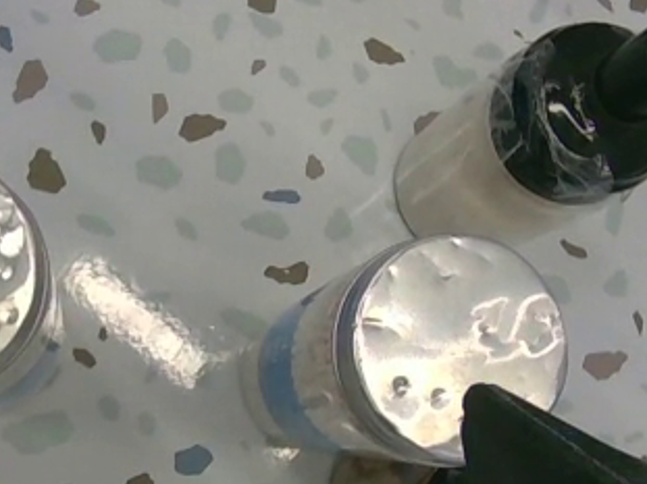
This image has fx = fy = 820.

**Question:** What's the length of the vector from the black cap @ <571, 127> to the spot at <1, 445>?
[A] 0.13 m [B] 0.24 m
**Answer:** [B] 0.24 m

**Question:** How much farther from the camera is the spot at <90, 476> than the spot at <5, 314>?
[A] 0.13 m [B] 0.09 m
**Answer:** [A] 0.13 m

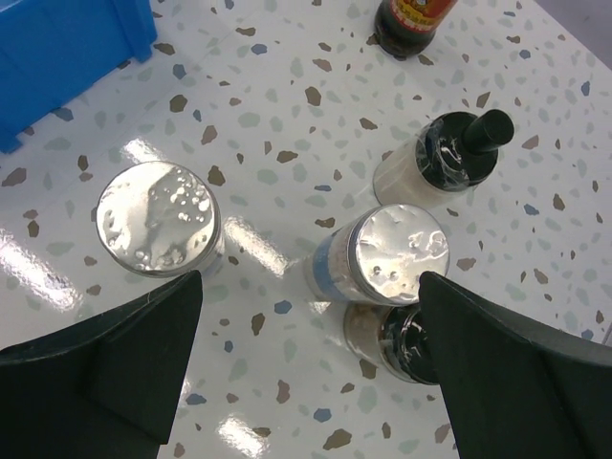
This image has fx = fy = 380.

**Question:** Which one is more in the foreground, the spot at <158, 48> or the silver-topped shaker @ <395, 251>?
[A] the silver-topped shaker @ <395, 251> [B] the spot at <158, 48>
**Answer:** [A] the silver-topped shaker @ <395, 251>

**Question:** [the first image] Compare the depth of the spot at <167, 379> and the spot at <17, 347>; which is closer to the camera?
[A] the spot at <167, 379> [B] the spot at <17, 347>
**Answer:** [B] the spot at <17, 347>

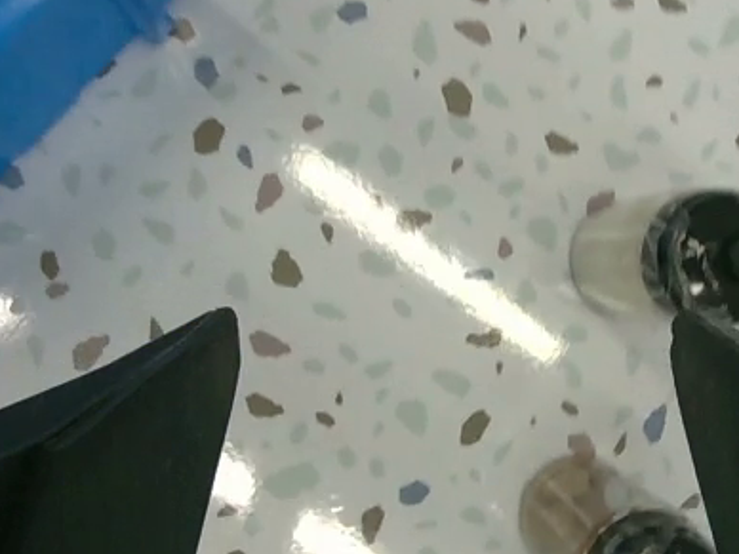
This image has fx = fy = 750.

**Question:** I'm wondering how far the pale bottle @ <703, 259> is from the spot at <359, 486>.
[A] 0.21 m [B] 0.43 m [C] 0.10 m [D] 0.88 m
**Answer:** [A] 0.21 m

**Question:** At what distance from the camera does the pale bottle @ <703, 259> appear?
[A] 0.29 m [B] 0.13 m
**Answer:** [A] 0.29 m

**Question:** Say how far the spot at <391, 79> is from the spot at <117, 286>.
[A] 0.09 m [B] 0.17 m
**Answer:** [B] 0.17 m

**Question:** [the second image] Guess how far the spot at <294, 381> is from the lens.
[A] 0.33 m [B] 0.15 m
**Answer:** [A] 0.33 m

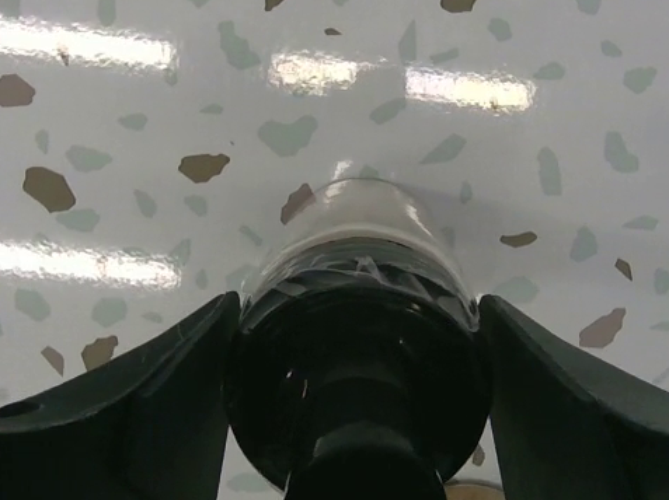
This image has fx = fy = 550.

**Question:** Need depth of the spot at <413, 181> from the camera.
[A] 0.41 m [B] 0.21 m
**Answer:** [B] 0.21 m

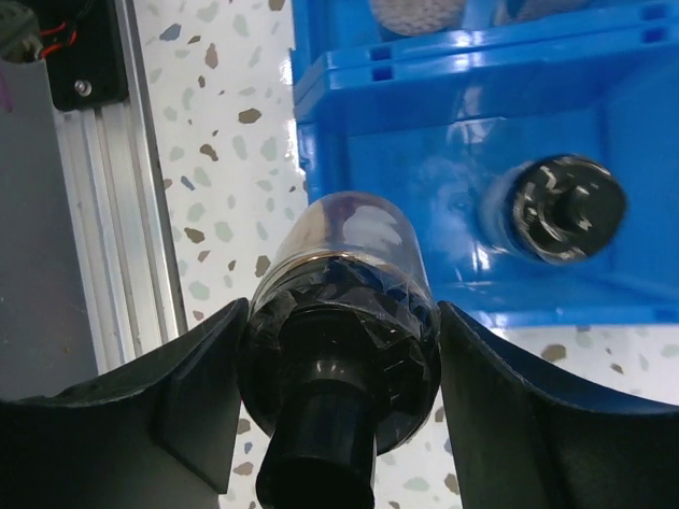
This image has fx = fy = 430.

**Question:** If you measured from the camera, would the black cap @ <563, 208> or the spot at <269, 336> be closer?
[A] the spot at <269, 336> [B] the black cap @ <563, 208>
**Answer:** [A] the spot at <269, 336>

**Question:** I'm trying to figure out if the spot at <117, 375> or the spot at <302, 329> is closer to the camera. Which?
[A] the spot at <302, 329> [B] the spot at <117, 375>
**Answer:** [B] the spot at <117, 375>

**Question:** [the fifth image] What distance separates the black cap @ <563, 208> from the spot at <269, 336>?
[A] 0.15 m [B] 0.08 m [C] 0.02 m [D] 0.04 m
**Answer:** [A] 0.15 m

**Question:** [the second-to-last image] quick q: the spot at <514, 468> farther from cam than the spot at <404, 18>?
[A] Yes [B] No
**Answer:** [B] No

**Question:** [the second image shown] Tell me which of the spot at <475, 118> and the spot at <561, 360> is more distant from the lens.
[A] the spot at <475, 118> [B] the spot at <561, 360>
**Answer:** [A] the spot at <475, 118>

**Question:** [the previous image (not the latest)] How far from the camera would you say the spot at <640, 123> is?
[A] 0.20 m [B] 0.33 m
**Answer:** [A] 0.20 m

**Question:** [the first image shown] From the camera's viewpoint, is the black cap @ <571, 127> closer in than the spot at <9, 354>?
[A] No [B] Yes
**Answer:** [A] No

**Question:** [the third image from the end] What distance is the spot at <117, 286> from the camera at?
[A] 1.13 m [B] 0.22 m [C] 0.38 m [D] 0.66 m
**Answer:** [C] 0.38 m

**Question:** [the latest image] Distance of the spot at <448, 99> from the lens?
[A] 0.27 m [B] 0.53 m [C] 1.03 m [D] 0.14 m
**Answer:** [A] 0.27 m

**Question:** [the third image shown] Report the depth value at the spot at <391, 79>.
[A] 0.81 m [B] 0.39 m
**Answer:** [B] 0.39 m

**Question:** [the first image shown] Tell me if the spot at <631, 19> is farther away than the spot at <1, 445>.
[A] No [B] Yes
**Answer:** [B] Yes

